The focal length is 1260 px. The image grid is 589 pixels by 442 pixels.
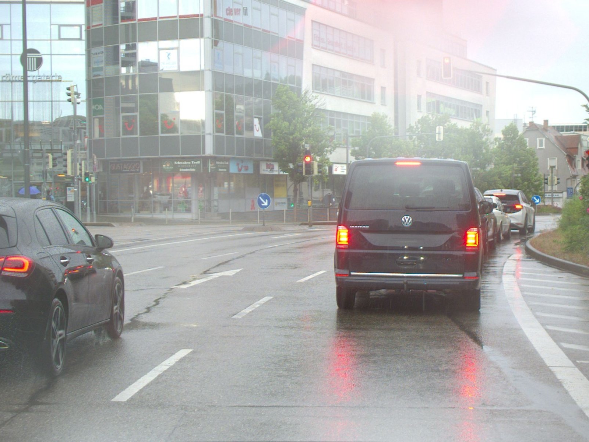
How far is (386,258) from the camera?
15402 mm

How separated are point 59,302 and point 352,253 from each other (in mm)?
6320

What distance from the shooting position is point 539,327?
14368 millimetres

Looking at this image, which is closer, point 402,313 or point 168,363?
point 168,363

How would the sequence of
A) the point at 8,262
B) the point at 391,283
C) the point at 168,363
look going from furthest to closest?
the point at 391,283
the point at 168,363
the point at 8,262

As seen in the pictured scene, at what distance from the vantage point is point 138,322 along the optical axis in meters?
14.6

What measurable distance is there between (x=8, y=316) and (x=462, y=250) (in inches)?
294

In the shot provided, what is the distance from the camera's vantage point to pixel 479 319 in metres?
15.3

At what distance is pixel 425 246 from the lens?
1546 centimetres

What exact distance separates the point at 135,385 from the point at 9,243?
1.52 m

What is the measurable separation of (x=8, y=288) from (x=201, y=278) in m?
12.2

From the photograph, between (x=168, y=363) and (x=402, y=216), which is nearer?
(x=168, y=363)

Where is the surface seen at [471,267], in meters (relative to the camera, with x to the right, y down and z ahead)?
(2.15, 0.56, 15.40)

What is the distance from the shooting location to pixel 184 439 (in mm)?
7745

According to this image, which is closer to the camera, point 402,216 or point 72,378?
point 72,378

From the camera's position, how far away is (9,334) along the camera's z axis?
9176mm

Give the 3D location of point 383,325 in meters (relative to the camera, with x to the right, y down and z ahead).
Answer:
(1.06, 1.24, 15.09)

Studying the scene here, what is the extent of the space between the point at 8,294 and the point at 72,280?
0.48 meters

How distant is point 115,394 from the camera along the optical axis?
30.4ft

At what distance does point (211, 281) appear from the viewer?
807 inches

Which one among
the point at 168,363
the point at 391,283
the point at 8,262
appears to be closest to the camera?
the point at 8,262

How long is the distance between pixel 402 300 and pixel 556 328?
201 cm

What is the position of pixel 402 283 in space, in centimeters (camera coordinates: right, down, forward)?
(132, 76, 1545)
